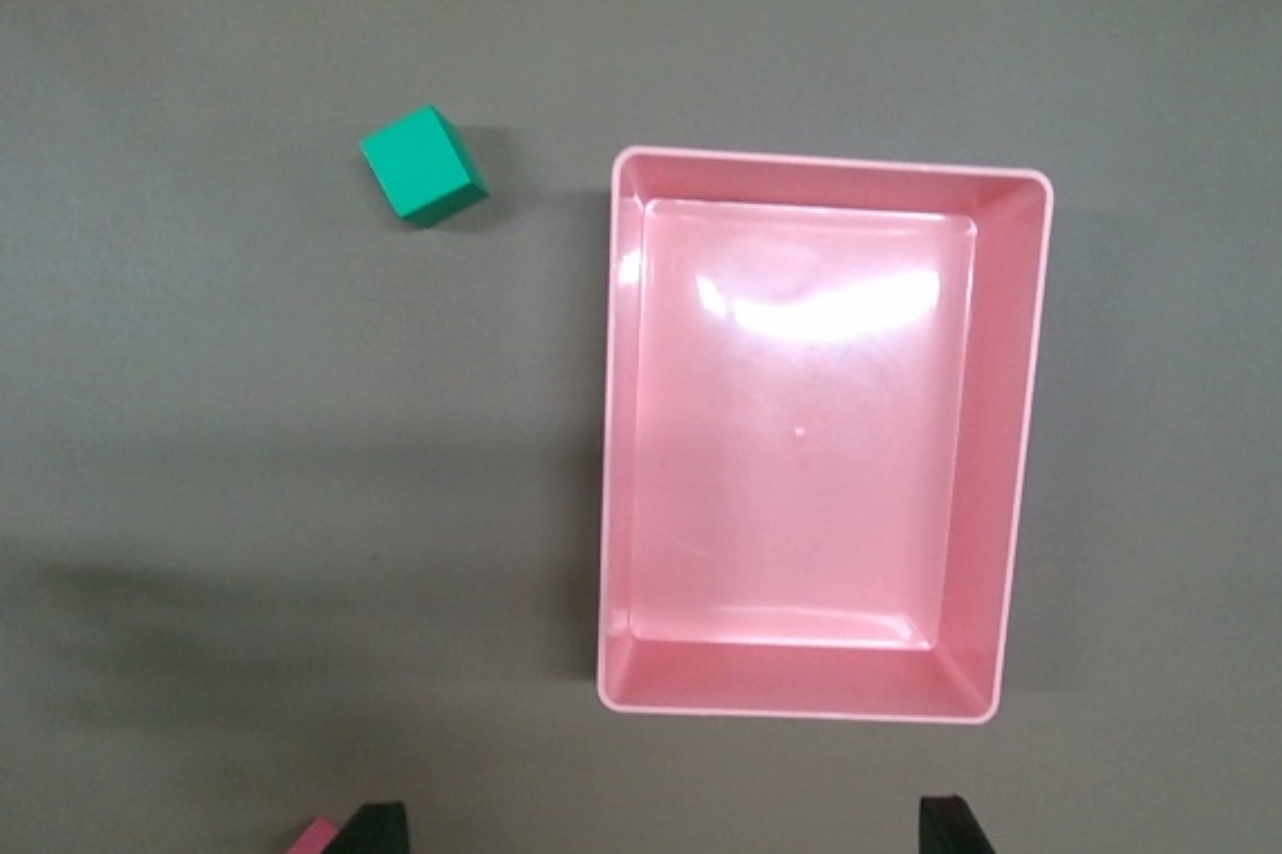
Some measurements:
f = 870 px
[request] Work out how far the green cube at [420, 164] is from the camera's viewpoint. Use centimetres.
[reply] I'd say 50.5 cm.
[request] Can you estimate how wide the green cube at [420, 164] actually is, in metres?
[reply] Around 0.052 m across.
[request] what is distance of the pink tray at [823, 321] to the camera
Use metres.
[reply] The camera is 0.576 m from the pink tray at [823, 321].
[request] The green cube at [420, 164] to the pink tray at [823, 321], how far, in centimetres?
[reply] About 26.6 cm.
